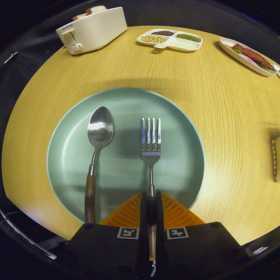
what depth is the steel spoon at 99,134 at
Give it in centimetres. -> ~16.4cm
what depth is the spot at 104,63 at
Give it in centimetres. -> ~22.6cm
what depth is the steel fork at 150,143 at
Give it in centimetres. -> ~15.5cm
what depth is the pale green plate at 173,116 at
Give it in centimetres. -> ~15.5cm
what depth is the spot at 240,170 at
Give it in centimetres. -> ~14.0cm
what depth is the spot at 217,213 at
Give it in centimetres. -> ~13.0cm
